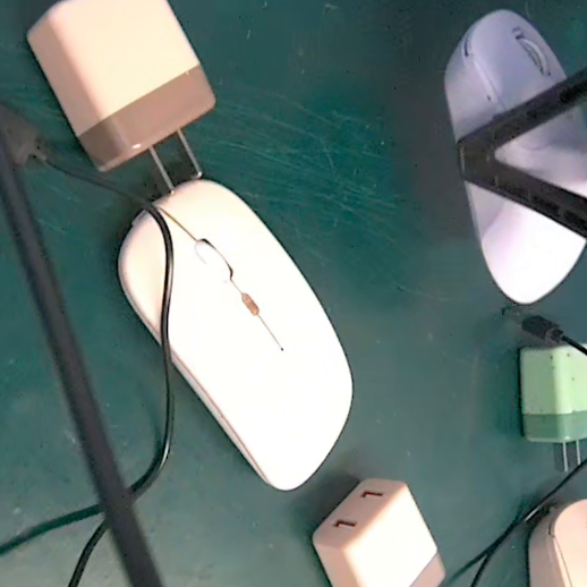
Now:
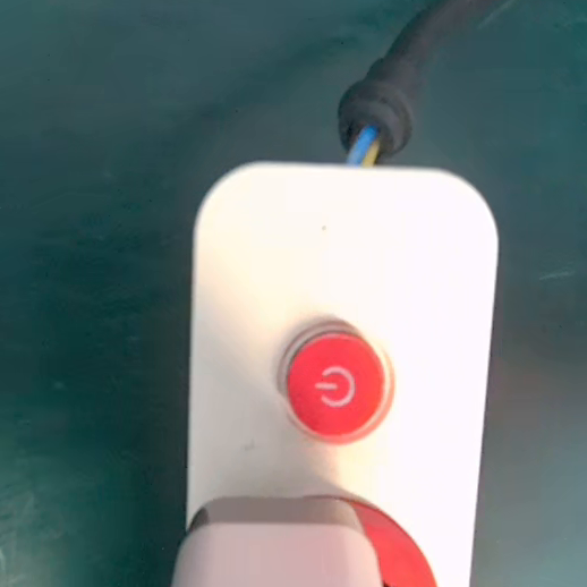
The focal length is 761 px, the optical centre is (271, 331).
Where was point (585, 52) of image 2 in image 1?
out of view
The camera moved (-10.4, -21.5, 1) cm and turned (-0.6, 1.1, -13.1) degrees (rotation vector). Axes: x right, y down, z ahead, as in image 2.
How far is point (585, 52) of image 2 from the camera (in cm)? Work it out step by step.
In image 1: out of view, so can't triangulate
Depth ≈ 22.6 cm
